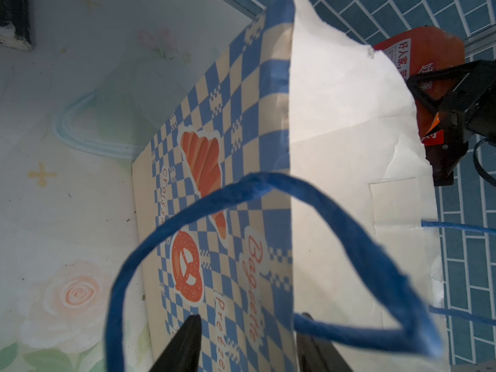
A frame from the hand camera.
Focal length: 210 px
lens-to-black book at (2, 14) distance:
20.5cm.
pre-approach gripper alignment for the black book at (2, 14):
24.1cm to the left and 14.8cm up.
